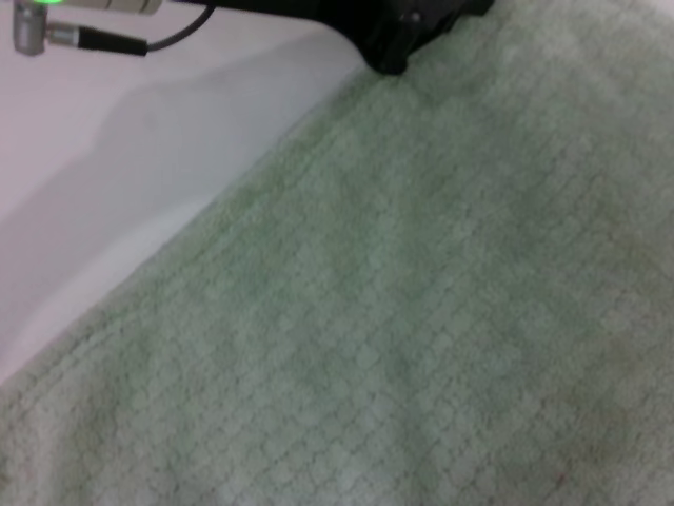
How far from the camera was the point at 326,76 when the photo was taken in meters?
0.298

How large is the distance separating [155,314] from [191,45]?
149 mm

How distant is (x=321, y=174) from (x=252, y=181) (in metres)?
0.031

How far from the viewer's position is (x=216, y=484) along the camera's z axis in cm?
23.1

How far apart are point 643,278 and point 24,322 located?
0.854 ft

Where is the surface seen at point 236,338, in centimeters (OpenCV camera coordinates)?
(-4.2, 3.3, 25.1)

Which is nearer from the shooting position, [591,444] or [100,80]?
[591,444]

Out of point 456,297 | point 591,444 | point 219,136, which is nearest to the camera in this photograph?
point 591,444

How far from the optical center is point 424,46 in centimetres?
27.8

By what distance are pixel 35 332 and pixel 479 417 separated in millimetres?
201

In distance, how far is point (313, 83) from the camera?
0.299m

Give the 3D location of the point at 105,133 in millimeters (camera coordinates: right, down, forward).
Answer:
(-121, -62, 325)

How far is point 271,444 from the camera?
0.231 m

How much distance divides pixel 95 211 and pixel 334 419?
16.1 cm

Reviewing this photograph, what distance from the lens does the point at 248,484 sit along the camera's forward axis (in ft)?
0.749

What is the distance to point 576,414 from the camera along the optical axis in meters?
0.207

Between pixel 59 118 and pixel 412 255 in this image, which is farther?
pixel 59 118

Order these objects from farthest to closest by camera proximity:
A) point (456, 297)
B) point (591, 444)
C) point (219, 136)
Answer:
point (219, 136), point (456, 297), point (591, 444)

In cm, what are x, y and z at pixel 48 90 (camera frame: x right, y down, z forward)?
(-16.0, -9.0, 35.0)

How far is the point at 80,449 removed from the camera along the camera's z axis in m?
0.249

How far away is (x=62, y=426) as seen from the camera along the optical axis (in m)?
0.254
